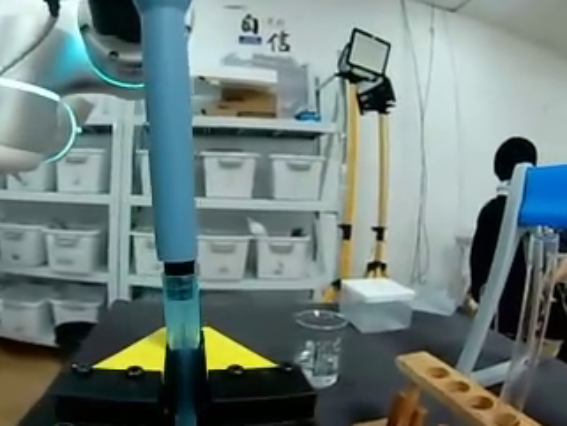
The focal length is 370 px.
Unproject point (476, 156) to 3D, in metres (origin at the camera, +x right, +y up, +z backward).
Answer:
(1.660, 0.437, -2.833)

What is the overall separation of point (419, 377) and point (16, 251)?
6.708ft

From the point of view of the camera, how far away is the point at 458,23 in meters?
2.806

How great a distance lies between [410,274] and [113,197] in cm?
211.7

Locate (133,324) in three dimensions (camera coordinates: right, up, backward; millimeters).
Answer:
(-243, -190, -567)

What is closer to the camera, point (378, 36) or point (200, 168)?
point (200, 168)

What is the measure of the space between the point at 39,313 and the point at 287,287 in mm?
1361

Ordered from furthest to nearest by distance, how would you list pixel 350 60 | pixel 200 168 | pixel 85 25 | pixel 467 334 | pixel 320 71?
pixel 320 71 → pixel 200 168 → pixel 350 60 → pixel 467 334 → pixel 85 25

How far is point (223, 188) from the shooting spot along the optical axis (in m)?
1.890

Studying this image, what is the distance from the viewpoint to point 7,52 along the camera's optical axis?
25.0 centimetres

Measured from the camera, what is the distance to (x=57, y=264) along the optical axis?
1.652 m

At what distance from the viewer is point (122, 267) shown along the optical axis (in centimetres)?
177.6

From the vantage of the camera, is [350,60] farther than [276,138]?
No

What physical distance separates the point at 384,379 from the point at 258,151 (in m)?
2.026

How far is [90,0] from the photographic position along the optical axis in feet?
0.573

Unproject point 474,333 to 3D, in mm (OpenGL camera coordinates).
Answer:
(238, -141, -392)

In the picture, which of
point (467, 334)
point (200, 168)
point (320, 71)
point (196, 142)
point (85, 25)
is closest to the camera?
point (85, 25)

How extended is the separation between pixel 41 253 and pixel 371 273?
1865 millimetres

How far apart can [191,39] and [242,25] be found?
0.379m

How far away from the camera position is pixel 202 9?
2.308m

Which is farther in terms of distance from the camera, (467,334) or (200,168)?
(200,168)

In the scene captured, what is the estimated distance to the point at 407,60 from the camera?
104.62 inches

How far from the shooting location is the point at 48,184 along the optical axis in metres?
1.714
